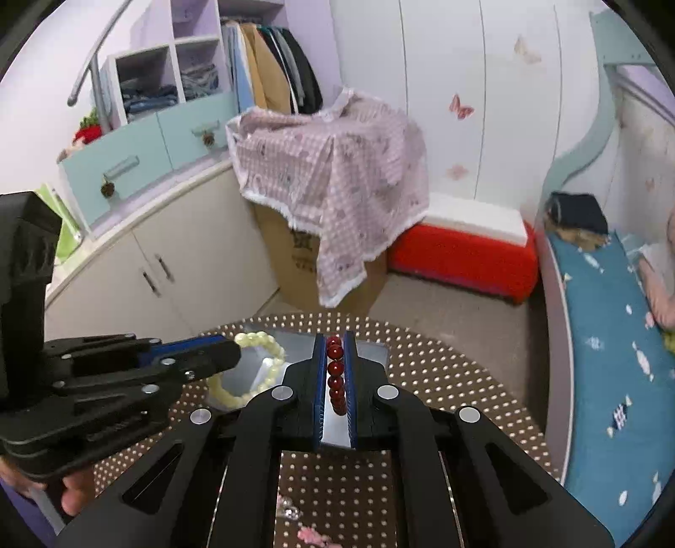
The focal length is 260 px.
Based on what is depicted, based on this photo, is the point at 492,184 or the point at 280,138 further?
the point at 492,184

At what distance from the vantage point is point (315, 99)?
1120 mm

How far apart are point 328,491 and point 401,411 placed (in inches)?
7.28

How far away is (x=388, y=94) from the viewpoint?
1.076 metres

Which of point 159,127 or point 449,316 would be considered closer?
point 159,127

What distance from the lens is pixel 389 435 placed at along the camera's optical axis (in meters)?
0.066

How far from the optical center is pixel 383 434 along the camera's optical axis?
0.066m

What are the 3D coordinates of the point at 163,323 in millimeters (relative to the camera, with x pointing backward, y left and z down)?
(-778, 595, 149)

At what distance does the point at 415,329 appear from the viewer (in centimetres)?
114.9

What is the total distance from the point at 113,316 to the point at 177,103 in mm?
772

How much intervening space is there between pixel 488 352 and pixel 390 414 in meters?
1.164

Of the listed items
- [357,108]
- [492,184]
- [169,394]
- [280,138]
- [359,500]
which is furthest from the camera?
[492,184]

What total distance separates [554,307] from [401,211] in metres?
0.759

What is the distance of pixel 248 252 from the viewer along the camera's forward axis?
1091mm

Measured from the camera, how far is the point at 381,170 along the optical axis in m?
0.874

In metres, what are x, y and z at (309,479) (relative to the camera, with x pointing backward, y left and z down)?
(-0.187, 0.020, 0.180)

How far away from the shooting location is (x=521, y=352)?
3.047 feet

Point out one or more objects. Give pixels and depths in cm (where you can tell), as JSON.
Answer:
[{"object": "blue sheet", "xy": [603, 337]}, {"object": "pink checked cloth", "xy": [333, 181], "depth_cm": 70.9}, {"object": "dark red bead bracelet", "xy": [336, 373]}, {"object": "pale bracelet", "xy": [264, 367]}, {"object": "box", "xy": [373, 352]}]
